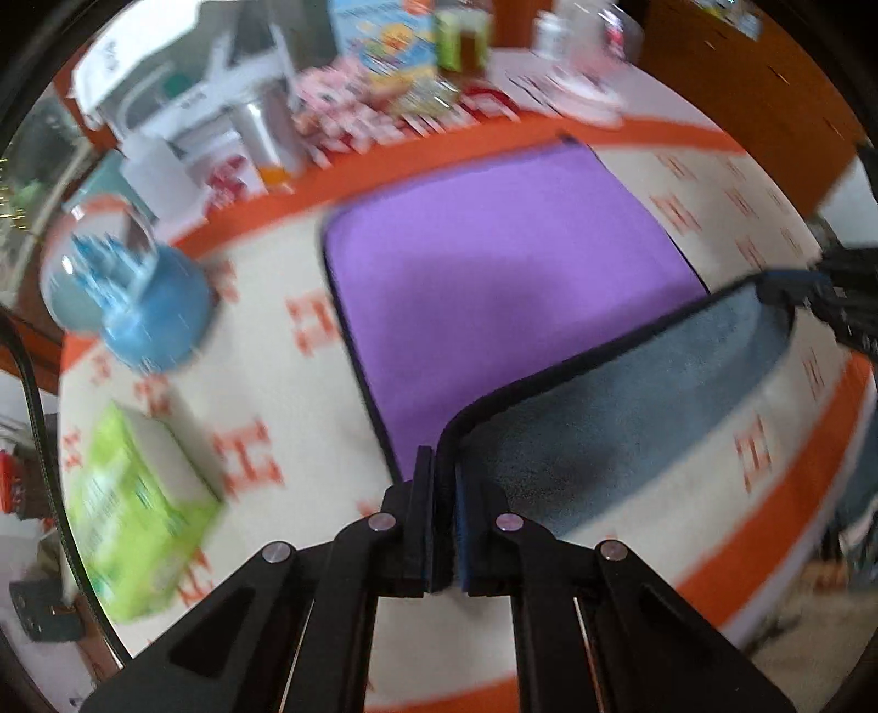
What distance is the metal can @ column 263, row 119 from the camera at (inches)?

about 7.8 in

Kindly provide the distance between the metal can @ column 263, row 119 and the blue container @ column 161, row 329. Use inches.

about 7.5 in

